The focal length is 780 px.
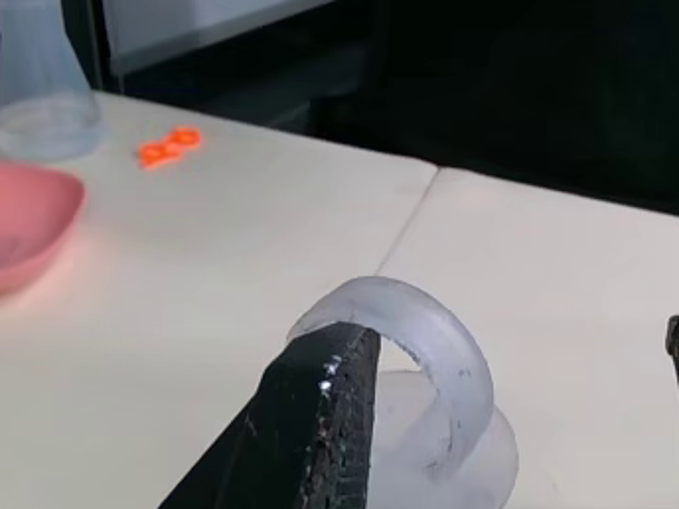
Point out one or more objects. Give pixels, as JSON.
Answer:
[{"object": "clear flask", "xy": [34, 72]}]

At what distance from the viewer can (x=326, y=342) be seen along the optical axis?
89 mm

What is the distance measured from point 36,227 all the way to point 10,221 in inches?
0.78

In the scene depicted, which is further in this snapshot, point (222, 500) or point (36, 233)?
point (36, 233)

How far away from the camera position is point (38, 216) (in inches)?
23.08

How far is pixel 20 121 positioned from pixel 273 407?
2.139 ft

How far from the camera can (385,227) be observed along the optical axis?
0.633 m

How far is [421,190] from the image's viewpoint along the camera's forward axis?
707 mm

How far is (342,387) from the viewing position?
0.264 ft

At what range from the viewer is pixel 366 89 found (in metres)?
0.841

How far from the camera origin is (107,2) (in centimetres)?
105.7

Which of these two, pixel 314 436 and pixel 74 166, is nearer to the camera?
pixel 314 436

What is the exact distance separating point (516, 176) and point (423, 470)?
0.695 m

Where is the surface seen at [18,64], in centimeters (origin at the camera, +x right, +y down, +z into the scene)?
(-24.8, -14.9, 65.4)

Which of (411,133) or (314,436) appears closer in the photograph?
(314,436)

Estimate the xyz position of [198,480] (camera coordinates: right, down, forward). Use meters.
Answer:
(-0.012, 0.020, 0.070)

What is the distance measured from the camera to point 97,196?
0.639m

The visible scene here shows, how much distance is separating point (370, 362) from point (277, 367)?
0.057ft
